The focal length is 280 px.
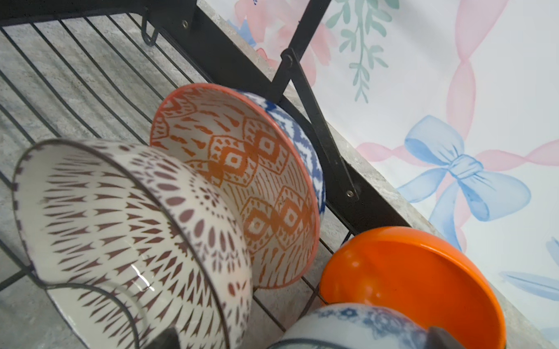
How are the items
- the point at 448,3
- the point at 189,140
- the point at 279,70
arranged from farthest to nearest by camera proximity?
the point at 448,3 > the point at 279,70 > the point at 189,140

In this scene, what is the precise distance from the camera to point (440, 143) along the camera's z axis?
298mm

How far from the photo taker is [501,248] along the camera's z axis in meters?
0.310

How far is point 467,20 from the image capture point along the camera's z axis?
9.46 inches

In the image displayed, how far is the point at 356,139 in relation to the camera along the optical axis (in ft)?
1.161

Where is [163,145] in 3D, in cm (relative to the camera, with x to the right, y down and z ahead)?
(-7.1, -1.7, 18.0)

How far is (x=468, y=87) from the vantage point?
0.858 feet

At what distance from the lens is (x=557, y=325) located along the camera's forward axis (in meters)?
0.311

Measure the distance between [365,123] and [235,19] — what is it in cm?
20.8

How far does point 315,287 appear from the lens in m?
0.206

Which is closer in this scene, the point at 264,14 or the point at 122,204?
the point at 122,204

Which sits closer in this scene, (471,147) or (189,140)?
(189,140)

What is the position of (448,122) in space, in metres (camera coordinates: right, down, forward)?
(0.182, -0.052, 0.284)

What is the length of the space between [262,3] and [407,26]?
17.2cm

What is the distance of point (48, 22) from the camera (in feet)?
0.767

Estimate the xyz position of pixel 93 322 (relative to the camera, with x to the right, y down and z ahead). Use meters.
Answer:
(-0.095, 0.073, 0.150)

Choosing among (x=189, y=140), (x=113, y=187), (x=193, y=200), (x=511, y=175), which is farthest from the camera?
(x=511, y=175)

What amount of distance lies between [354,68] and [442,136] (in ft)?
0.401

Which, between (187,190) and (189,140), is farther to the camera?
(189,140)

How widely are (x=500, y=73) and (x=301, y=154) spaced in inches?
9.50

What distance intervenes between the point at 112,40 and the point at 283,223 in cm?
22.8

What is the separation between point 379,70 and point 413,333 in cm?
26.2

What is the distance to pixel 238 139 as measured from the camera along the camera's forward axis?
0.198 meters
